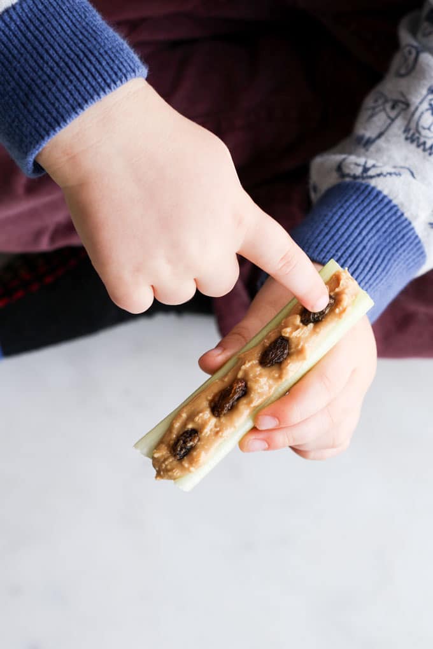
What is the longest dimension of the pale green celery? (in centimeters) 9.6 centimeters
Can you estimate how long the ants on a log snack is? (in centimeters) 9.6 centimeters
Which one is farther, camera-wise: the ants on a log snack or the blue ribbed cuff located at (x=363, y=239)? the blue ribbed cuff
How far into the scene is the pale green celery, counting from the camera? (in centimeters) 36.3 centimeters
